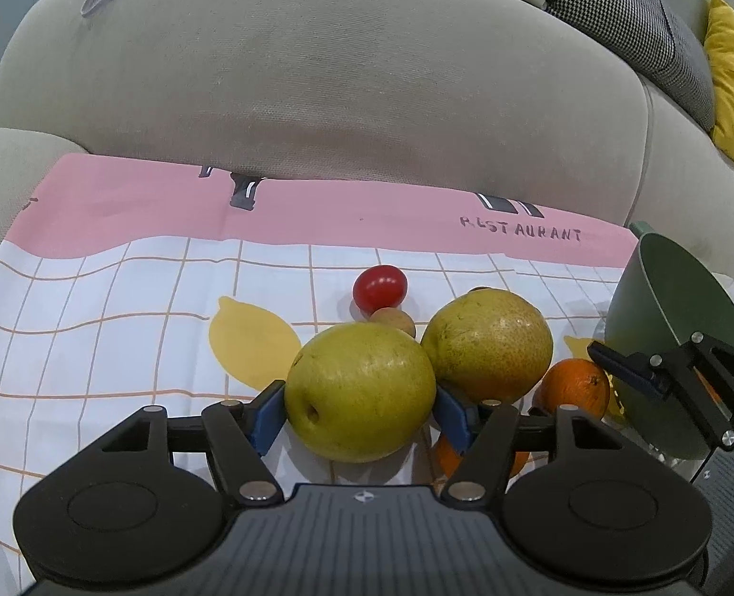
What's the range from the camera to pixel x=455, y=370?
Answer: In this image, the depth of pixel x=455, y=370 is roughly 15.3 cm.
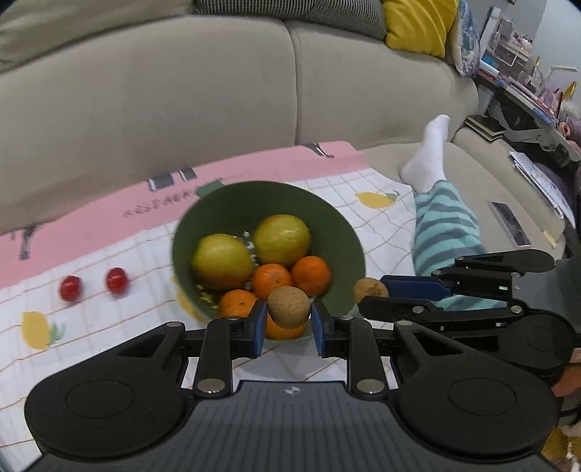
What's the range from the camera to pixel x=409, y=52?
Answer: In this image, the depth of pixel x=409, y=52 is roughly 60.7 cm.
